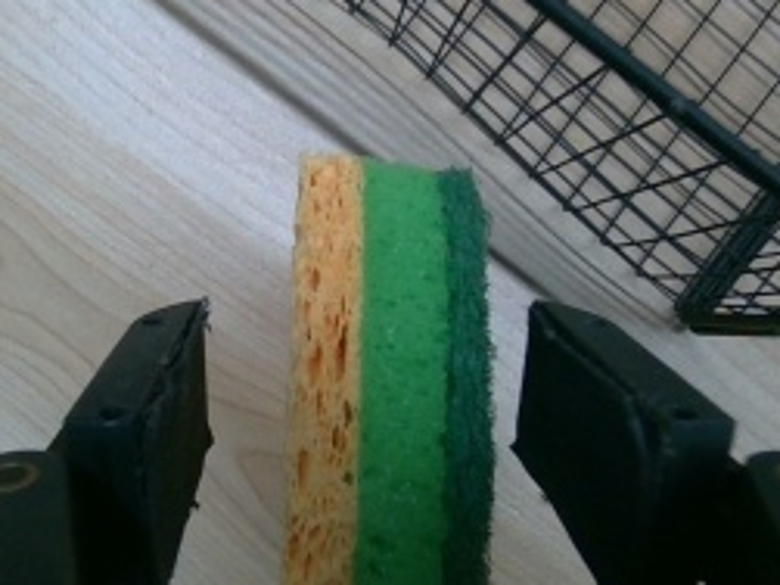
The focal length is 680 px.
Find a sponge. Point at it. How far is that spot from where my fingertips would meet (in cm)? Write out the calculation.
Where the fingertips would meet: pixel (363, 347), depth ≈ 11.2 cm
Sponge: pixel (390, 446), depth ≈ 8.1 cm
Ahead = object depth − fingertip depth = 8.1 − 11.2 = -3.1 cm
Right of the fingertips ≈ 0.1 cm
Down from the fingertips ≈ 1.0 cm
Straight-line distance = √(ahead² + right² + down²) = √((-3.1)² + 0.1² + 1.0²) = 3.3 cm
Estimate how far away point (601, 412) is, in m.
0.080
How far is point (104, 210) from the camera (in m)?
0.183
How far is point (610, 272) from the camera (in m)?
0.183
